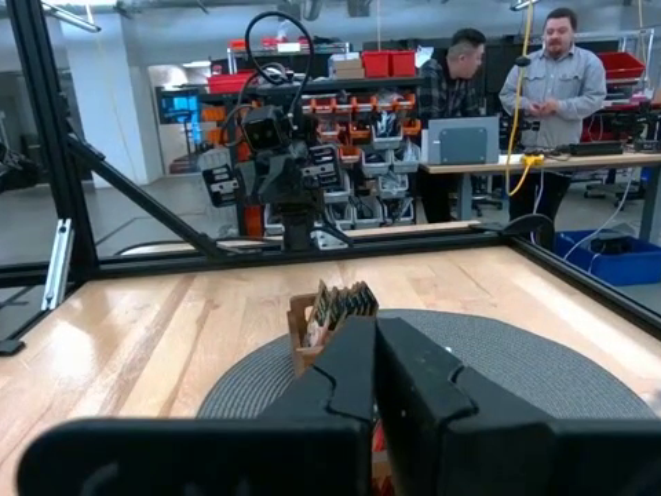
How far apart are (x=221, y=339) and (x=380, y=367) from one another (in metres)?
0.460

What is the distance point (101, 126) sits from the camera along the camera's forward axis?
4507 millimetres

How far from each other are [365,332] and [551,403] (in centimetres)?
35.0

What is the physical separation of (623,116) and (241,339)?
3.080 meters

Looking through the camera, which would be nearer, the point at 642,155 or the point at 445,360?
the point at 445,360

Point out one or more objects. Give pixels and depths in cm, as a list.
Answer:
- sachets (340,303): 40.2 cm
- table (630,159): 224.1 cm

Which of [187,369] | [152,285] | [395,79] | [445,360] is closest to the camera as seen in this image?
[445,360]

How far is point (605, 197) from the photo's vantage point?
12.402 feet

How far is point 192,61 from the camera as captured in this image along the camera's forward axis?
4.496 m

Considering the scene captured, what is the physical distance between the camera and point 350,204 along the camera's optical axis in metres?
2.339

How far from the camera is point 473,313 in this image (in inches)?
21.33

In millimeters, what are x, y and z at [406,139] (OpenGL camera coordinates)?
(378, 533, -2221)

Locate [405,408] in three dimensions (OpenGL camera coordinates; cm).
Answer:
(1.3, -2.8, -7.7)

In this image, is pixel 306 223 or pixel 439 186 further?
pixel 439 186

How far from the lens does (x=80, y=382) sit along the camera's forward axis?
0.449 m

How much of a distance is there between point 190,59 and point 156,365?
183.36 inches

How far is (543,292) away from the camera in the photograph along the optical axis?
1.922 ft

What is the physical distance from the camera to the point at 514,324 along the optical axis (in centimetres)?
50.9
